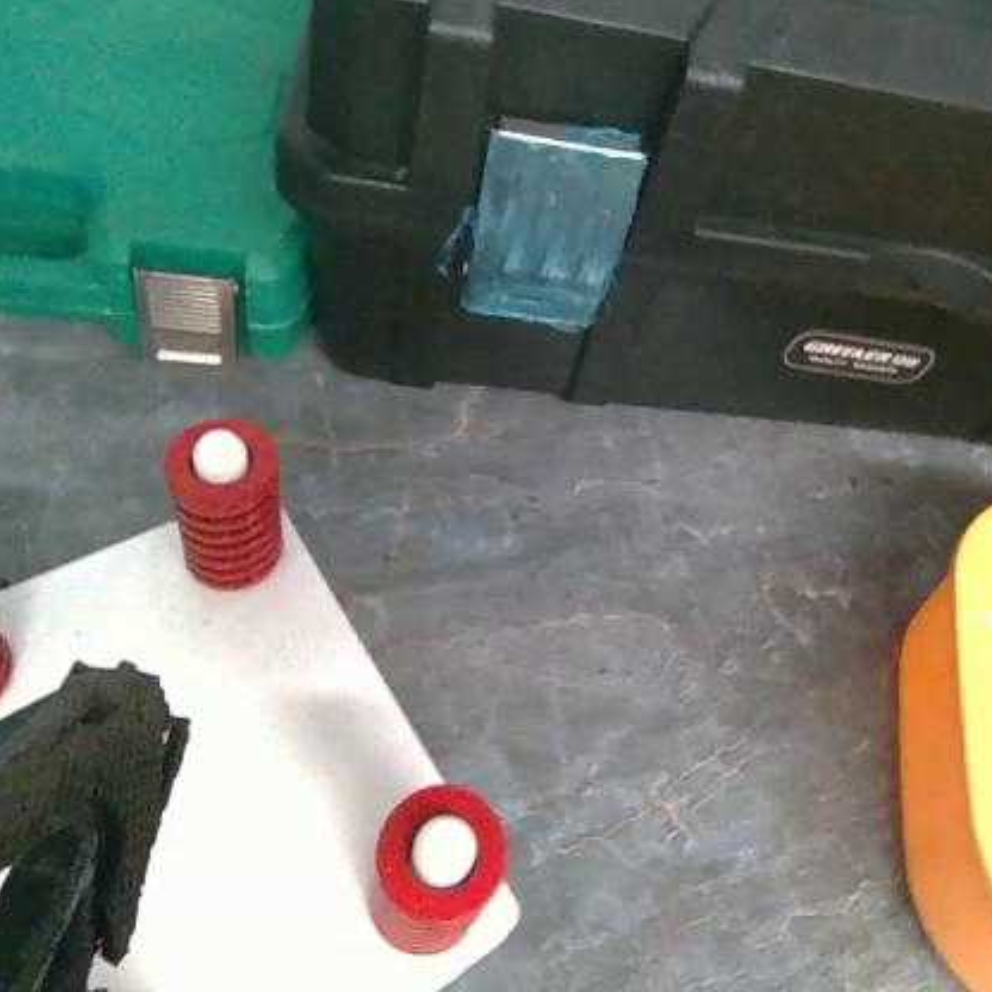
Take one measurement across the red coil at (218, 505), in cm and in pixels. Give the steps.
Physical span: about 2.7 cm
Endpoints: (178, 509), (280, 499)
Span in pixels = sqrt((280 - 178)^2 + (509 - 499)^2) = 102 px
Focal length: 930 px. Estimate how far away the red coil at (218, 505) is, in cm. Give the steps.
Distance = focal length * physical span / span in pixels = 930 * 2.7 / 102 = 24.6 cm
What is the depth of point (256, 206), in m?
0.336
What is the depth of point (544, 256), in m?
0.308
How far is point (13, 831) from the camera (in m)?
0.074
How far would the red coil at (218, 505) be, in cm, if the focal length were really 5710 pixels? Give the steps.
Distance = focal length * physical span / span in pixels = 5710 * 2.7 / 102 = 151.1 cm
